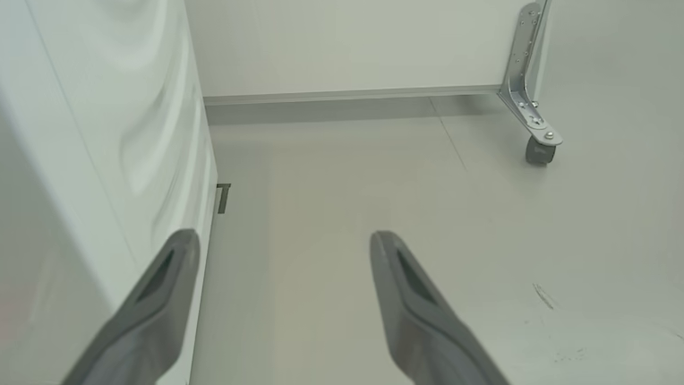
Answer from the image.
Of pixel <190, 179> and pixel <444, 129>, which one is farther from the camera?
Pixel <444, 129>.
I want to know how far pixel <495, 59> is from the camera. Roughly is fine.
About 89 cm.
What's the z-distance of pixel <612, 293> from the camera? Roughly is fine.
About 63 cm.
Identify the one closer to the camera: pixel <329, 192> or pixel <85, 169>.
Pixel <85, 169>.
how far apart pixel <190, 179> and pixel <329, 192>
Roughly is fine.
About 29 cm.
Let me know the depth of pixel <362, 355>. Roughly is fine.
About 53 cm.
Estimate how far pixel <444, 129> lies from pixel <85, 169> in the physical scene. Roughly is fine.
About 77 cm.
How far is pixel <612, 293> away from pixel <495, 59>? Roughly is fine.
About 47 cm.
